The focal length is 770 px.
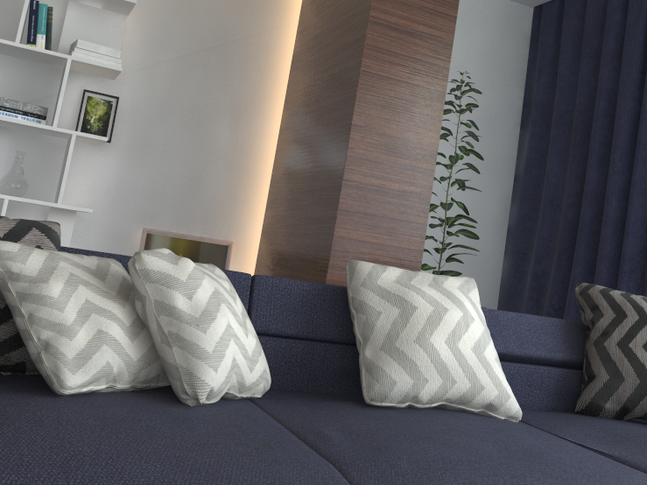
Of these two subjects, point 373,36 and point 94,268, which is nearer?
point 94,268

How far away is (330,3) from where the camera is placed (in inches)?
154

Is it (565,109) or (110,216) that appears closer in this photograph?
(110,216)

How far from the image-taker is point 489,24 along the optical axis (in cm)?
487

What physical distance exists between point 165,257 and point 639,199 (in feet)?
9.33

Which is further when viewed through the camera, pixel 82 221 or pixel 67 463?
pixel 82 221

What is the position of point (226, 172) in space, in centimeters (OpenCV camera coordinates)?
(-55, -40, 440)

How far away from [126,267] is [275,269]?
1920 millimetres

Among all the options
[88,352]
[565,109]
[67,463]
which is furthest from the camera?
[565,109]

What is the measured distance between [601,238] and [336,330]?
228 cm

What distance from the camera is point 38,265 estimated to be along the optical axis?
179 centimetres

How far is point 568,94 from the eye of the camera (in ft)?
15.0

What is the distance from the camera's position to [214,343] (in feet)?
6.05

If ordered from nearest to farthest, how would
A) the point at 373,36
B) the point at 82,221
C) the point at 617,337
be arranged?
the point at 617,337 → the point at 373,36 → the point at 82,221

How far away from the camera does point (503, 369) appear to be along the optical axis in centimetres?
255

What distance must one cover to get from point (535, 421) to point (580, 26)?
9.91 feet

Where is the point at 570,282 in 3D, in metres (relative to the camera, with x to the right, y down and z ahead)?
(1.37, 0.22, 4.28)

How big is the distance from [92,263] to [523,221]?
11.2 feet

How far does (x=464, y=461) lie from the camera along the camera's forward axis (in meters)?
1.67

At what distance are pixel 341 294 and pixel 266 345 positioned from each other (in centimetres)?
28

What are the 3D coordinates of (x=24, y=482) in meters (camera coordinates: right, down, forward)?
(-0.43, 0.34, 1.20)

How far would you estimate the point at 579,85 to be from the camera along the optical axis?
4.43 m

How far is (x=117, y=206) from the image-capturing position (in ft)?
13.8
